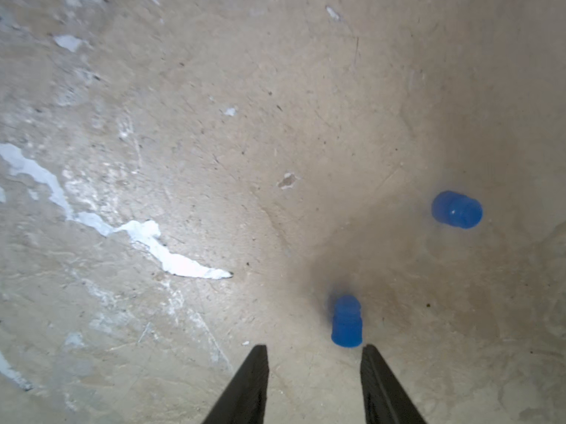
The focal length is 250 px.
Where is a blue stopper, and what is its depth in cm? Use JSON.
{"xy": [348, 318], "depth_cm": 12.6}
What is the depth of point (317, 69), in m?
0.112
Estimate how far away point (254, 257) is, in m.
0.127
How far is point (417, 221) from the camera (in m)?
0.133
